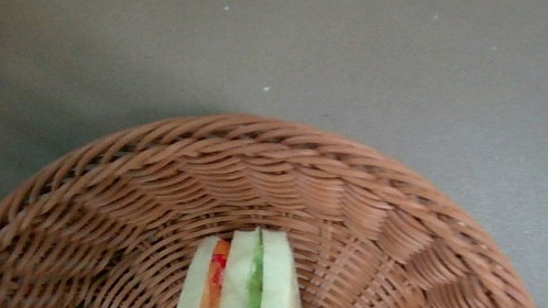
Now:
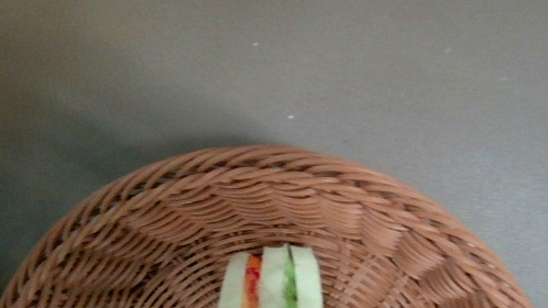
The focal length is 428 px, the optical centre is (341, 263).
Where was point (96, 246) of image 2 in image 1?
[49, 229]
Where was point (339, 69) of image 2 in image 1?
[318, 37]
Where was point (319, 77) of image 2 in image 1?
[297, 45]
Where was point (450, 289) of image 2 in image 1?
[439, 274]
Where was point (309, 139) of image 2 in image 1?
[287, 113]
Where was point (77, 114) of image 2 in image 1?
[28, 84]
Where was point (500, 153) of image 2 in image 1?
[490, 129]
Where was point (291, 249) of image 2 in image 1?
[262, 233]
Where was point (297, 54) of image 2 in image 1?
[272, 19]
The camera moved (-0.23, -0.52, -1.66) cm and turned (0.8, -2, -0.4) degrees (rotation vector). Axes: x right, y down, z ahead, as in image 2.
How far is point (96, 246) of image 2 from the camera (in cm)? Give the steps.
Match in image 1: (49, 229)
Lens distortion: small
With the camera's turn undone = (49, 229) rotated by (-0.8, 2, 0.4) degrees = (71, 234)
Parallax in x = 71 − 96 = -25 px
Pixels from centre = 71 − 341 = -270 px
Depth = (focal length × move right − pixels from centre × move ahead) / parallax = (428 × (-0.23) − (-270) × (-1.66)) / (-25) = (-98.44 − 448.2) / (-25) = -546.64 / (-25) = 21.9 cm
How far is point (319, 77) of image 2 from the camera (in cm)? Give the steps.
Match in image 1: (297, 45)
Lens distortion: small
With the camera's turn undone = (297, 45) rotated by (-0.8, 2, 0.4) degrees = (314, 53)
Parallax in y = 53 − 77 = -24 px
Pixels from centre = 53 − 263 = -210 px
Depth = (focal length × move down − pixels from centre × move ahead) / parallax = (428 × (-0.52) − (-210) × (-1.66)) / (-24) = (-222.56 − 348.6) / (-24) = -571.16 / (-24) = 23.8 cm
